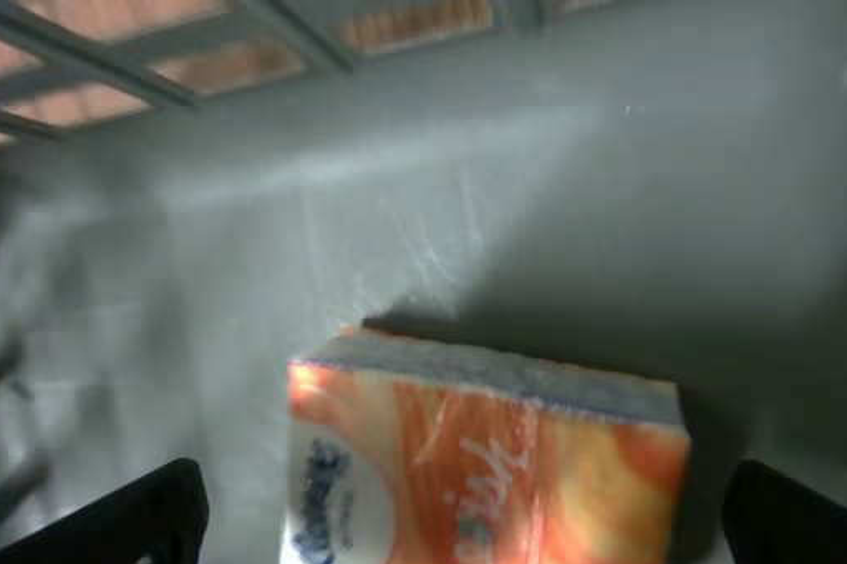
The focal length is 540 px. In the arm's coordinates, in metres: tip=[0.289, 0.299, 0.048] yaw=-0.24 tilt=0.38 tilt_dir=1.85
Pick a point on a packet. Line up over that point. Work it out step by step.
Packet: pixel (486, 471)
Going straight down, the gripper lands at: (457, 489)
Error right in the picture ~ 0.005 m
Error up in the picture ~ 0.004 m
Picture right, in the arm's axes = (cos(yaw), sin(yaw)) = (cos(-0.24), sin(-0.24)) = (0.971, -0.238)
Picture up, in the arm's axes = (-sin(yaw), cos(yaw)) = (0.238, 0.971)
Move = error right * picture right + error up * picture up = 0.005 * (0.971, -0.238) + 0.004 * (0.238, 0.971) = (0.006, 0.003) m
Target = tip + move = (0.289, 0.299) + (0.006, 0.003) = (0.295, 0.302) m
Distance to move = sqrt(0.006**2 + 0.003**2) = 0.007 m
Lined up to begin with (within 0.02 m)? 0.007 < 0.02, so yes
